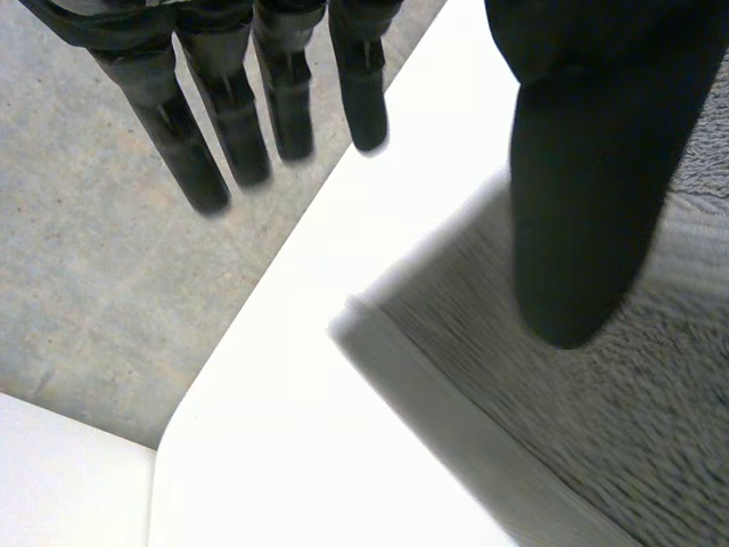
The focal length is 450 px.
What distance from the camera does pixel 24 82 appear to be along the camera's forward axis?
425 mm

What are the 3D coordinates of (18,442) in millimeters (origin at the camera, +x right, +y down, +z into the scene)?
(-323, 154, 413)

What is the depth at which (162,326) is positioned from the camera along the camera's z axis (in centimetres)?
51.2

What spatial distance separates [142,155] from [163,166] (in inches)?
0.89

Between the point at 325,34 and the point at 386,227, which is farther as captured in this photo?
the point at 325,34

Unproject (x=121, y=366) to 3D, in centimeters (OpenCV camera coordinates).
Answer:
(-27.7, 10.1, 50.4)

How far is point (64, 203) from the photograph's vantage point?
0.455 metres

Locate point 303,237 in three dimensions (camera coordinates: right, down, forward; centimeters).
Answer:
(-7.0, -4.5, 50.7)

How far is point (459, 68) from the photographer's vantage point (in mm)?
425

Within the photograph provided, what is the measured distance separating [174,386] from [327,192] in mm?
294

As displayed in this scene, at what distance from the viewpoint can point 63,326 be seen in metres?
0.475

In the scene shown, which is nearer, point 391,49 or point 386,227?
point 386,227

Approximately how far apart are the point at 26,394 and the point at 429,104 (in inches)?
20.39

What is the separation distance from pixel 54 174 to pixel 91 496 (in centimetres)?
31.3

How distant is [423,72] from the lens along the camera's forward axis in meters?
0.493

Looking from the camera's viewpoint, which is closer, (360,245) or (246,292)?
(360,245)

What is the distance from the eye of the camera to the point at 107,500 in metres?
0.408

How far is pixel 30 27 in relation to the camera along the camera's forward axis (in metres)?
0.420

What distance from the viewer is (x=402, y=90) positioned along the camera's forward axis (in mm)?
510

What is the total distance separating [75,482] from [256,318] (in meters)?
0.221

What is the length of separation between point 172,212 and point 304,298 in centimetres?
19.6
